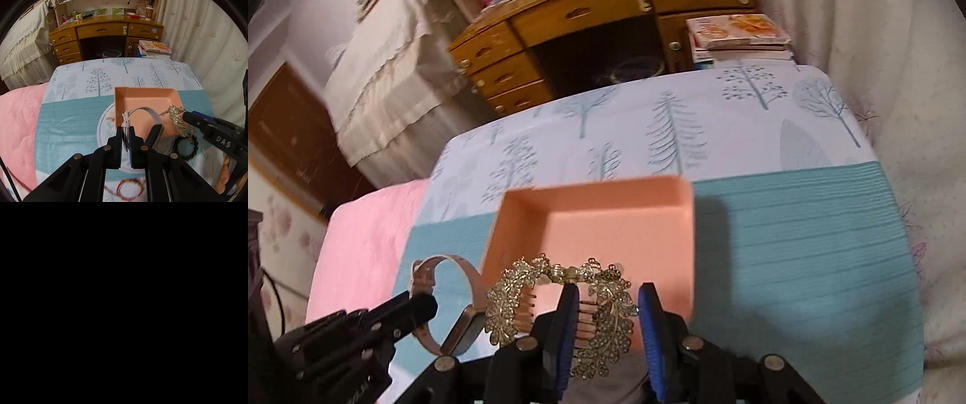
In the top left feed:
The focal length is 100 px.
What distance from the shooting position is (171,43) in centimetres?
65.7

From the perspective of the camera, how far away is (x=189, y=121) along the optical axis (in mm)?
132

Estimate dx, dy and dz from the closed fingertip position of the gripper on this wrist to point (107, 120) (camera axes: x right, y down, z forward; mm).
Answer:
(-40, 3, 112)

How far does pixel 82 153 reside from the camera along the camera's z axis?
197mm

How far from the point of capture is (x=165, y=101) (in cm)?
27.5

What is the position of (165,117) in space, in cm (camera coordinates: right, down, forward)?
(11.7, 3.5, 24.9)

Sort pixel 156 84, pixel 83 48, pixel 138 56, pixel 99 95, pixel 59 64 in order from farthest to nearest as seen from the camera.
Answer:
pixel 59 64 → pixel 83 48 → pixel 138 56 → pixel 156 84 → pixel 99 95

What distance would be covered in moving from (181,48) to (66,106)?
2.706 feet

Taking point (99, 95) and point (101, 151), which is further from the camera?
point (99, 95)

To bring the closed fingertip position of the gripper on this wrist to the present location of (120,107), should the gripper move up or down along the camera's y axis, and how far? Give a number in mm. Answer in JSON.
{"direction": "up", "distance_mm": 30}

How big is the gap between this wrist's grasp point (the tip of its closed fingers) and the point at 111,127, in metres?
0.109

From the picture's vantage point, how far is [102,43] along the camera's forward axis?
3.407 ft

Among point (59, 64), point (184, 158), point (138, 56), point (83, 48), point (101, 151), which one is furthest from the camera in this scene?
point (59, 64)

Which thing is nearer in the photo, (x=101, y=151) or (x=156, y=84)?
(x=101, y=151)

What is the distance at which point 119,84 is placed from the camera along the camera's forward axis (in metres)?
0.301

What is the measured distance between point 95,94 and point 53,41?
0.996m

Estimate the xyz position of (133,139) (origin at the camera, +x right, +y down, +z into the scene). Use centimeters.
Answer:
(1.0, 3.4, 9.0)

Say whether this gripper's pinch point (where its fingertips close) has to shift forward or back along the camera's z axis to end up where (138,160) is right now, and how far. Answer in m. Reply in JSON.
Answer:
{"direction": "back", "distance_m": 0.067}

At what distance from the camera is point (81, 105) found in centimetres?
25.8

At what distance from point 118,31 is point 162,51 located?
449 millimetres

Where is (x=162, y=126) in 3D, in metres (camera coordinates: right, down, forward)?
(0.057, 0.030, 0.128)

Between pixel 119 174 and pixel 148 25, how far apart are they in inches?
41.29

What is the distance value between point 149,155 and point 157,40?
1062mm

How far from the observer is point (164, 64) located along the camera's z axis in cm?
36.9

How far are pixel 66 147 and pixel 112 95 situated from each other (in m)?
0.198

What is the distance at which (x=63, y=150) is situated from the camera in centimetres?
19.4

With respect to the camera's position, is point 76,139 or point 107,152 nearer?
point 107,152
